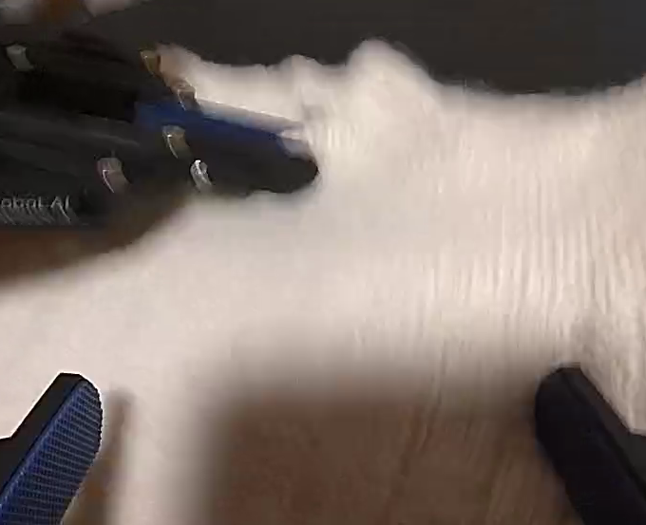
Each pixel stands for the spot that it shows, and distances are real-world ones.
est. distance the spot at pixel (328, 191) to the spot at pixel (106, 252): 7.8cm
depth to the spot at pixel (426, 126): 17.1cm
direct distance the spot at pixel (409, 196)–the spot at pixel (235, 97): 8.0cm
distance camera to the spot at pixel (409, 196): 16.2cm
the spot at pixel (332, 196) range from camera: 16.9cm
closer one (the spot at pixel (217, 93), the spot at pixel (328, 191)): the spot at pixel (328, 191)
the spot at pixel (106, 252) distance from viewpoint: 18.7cm
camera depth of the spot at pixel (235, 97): 20.3cm
